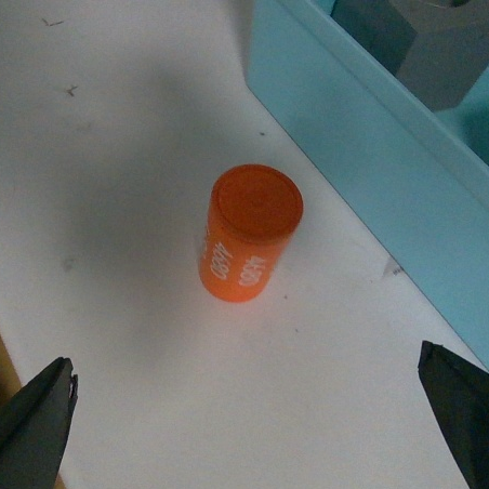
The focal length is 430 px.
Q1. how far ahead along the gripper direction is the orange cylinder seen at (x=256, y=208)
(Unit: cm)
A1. 11.7 centimetres

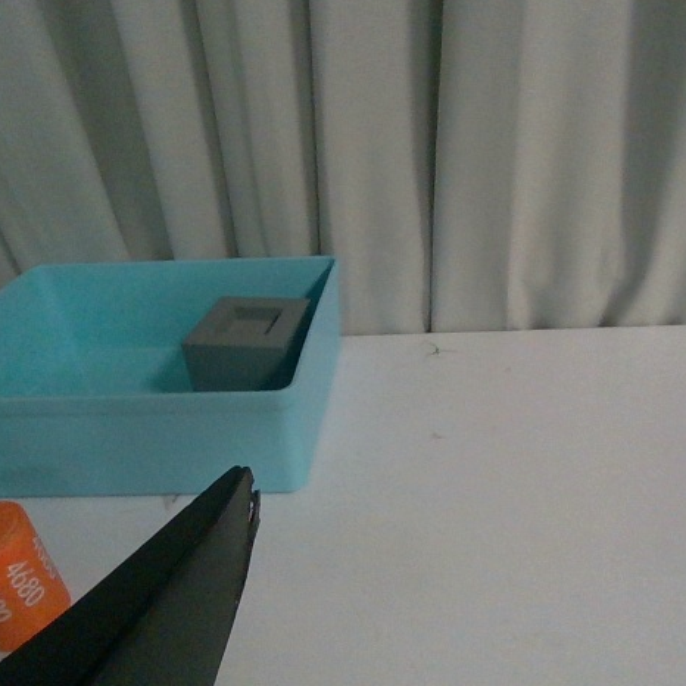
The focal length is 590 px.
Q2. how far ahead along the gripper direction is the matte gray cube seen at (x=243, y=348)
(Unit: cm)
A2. 33.8 centimetres

